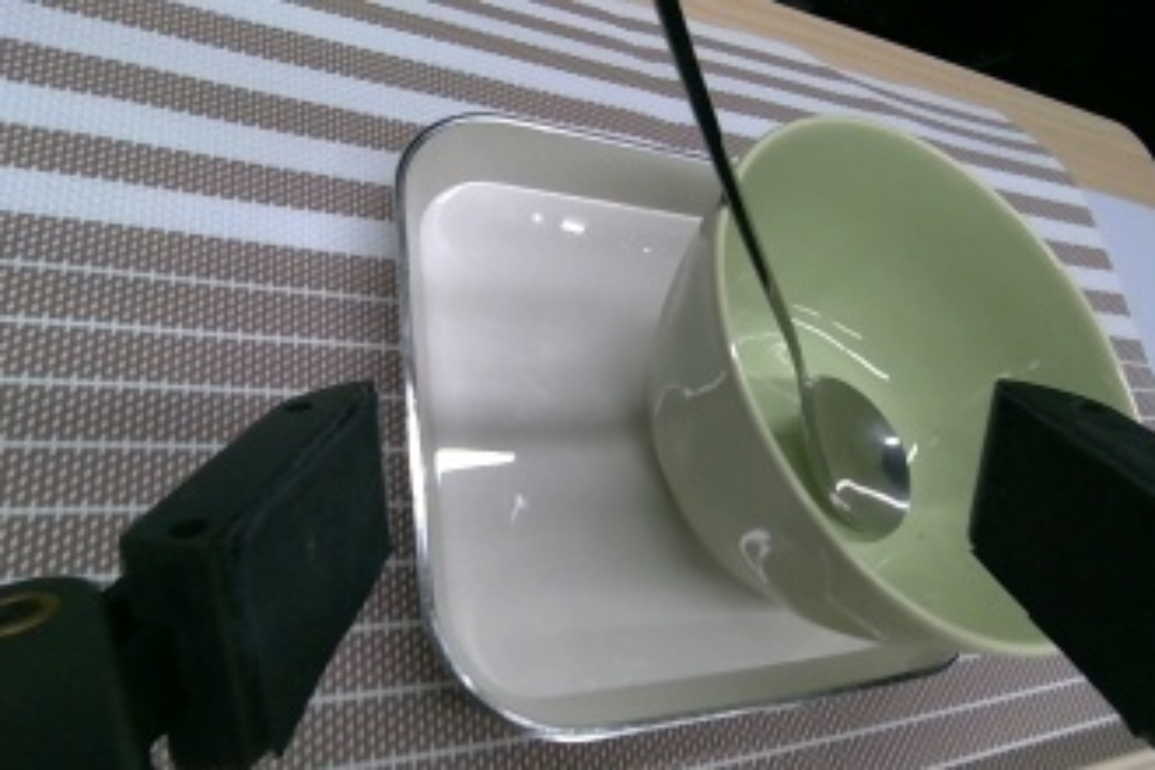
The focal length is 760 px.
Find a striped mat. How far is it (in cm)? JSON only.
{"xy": [103, 225], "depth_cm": 15.9}
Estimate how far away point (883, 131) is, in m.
0.18
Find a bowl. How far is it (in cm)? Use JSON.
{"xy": [925, 351], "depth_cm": 21.4}
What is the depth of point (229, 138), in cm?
18.0
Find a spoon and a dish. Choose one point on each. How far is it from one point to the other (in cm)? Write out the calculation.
Spoon: at (845, 456), depth ≈ 20.0 cm
Dish: at (505, 526), depth ≈ 16.9 cm
Difference across the image ≈ 8.5 cm
Depth difference = 20.0 - 16.9 = 3.1 cm
Straight-line distance = √(difference across the image² + depth difference²) = √(8.5² + 3.1²) = 9.0 cm
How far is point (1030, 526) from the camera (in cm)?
9.3
